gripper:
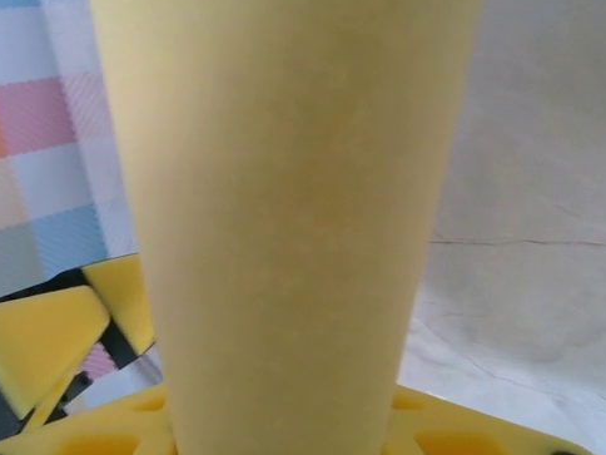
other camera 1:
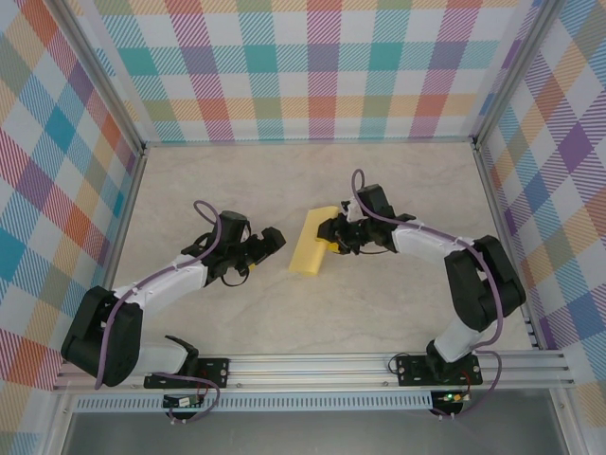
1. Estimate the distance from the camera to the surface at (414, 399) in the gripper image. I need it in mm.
80 millimeters
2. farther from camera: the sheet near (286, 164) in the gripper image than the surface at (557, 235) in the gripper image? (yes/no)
no
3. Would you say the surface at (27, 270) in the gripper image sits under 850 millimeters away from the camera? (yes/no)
yes
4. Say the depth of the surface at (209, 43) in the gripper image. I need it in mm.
37 millimeters
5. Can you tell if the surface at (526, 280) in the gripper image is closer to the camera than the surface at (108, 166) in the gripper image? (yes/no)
yes
